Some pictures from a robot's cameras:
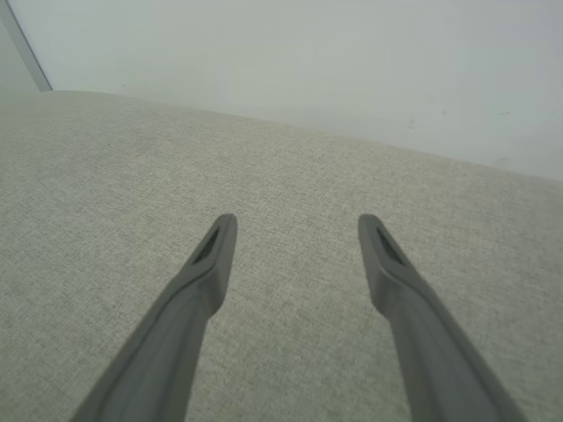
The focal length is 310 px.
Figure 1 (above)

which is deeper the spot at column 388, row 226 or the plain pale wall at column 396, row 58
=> the plain pale wall at column 396, row 58
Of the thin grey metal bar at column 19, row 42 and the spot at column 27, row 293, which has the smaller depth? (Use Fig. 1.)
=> the spot at column 27, row 293
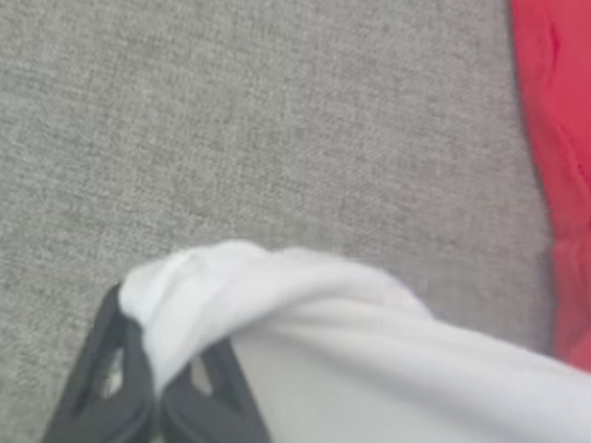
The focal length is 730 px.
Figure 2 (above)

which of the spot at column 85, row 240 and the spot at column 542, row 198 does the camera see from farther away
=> the spot at column 542, row 198
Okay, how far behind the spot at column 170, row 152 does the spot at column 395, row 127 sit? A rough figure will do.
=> 0.02 m
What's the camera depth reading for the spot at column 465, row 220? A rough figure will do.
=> 0.17 m
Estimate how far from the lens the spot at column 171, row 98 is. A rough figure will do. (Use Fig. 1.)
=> 0.66 m
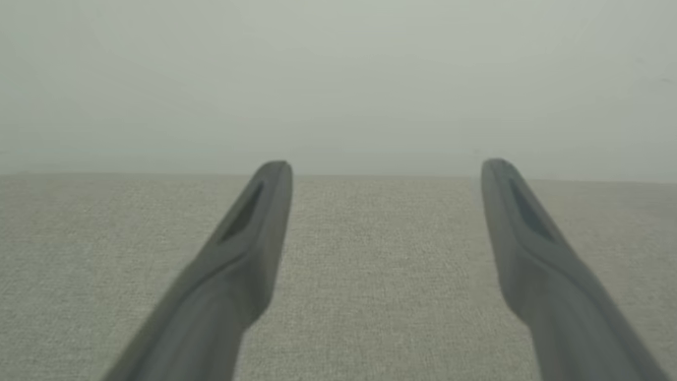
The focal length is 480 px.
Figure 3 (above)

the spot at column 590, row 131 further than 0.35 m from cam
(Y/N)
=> Y
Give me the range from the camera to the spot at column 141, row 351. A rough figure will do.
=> 0.07 m
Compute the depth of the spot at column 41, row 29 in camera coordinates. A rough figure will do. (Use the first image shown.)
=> 0.74 m
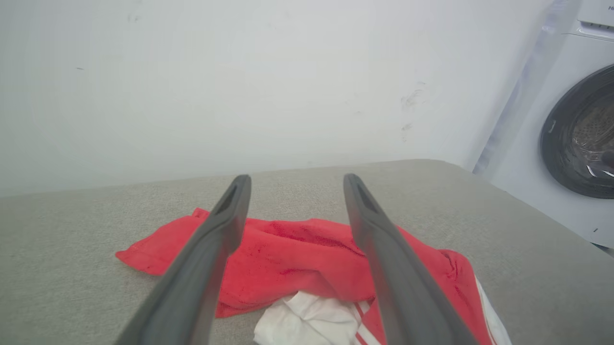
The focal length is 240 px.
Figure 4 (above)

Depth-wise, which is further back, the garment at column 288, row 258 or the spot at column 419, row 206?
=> the spot at column 419, row 206
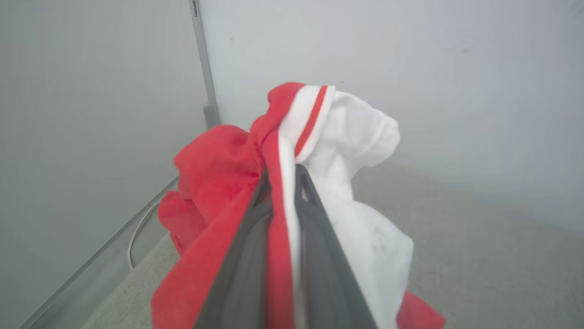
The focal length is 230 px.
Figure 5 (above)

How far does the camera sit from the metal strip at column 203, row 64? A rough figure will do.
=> 0.66 m
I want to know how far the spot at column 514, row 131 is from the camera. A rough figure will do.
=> 0.42 m
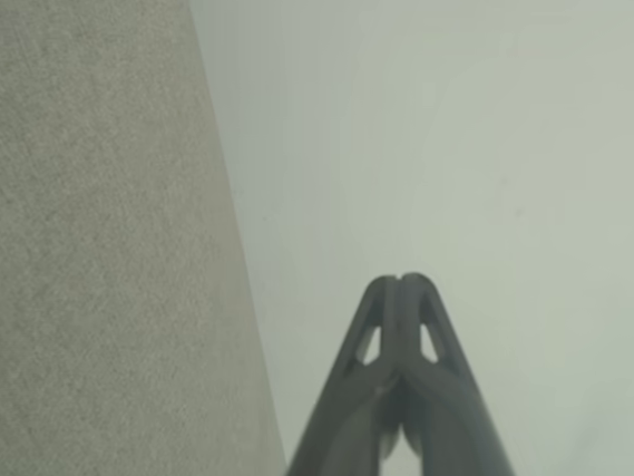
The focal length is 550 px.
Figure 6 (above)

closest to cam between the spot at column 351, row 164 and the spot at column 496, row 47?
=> the spot at column 496, row 47
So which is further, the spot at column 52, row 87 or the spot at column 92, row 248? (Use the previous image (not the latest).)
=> the spot at column 92, row 248
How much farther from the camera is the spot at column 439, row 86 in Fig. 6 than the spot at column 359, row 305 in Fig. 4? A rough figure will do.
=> 0.36 m
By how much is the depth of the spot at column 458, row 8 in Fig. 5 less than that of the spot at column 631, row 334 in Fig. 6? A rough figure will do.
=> 0.38 m
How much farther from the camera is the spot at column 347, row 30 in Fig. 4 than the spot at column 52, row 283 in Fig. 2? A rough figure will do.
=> 0.44 m
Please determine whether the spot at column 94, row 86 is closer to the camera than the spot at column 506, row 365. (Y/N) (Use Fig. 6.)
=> Y
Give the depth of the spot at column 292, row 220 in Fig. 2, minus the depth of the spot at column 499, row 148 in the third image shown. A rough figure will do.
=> -0.53 m
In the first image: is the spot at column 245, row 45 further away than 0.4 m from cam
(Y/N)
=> Y
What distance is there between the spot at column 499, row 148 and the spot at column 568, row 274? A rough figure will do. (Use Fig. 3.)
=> 0.65 m
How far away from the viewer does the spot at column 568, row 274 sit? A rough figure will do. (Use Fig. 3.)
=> 0.07 m
